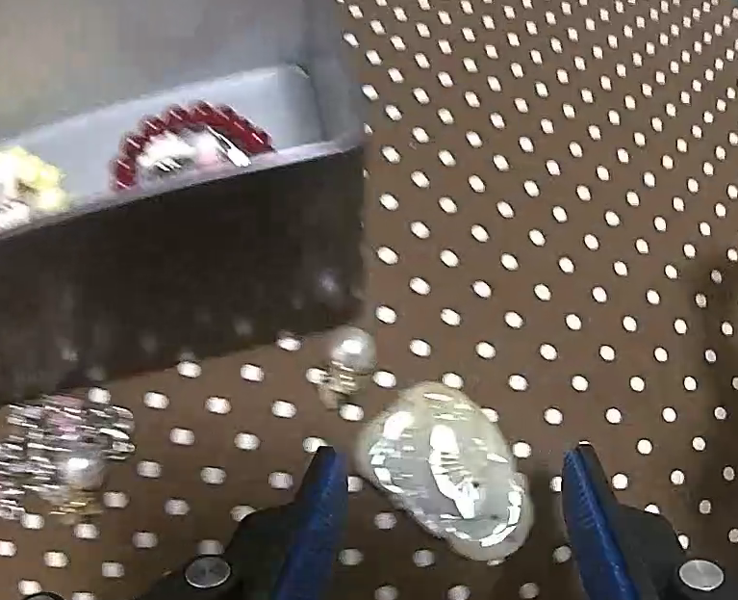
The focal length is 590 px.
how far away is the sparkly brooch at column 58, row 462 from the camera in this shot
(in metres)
~0.132 metres
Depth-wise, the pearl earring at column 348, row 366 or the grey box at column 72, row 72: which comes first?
The pearl earring
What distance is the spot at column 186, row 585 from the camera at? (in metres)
~0.075 metres
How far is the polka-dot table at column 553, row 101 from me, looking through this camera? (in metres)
~0.187 metres
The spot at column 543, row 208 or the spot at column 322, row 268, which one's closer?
The spot at column 322, row 268
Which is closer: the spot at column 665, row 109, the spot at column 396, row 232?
The spot at column 396, row 232
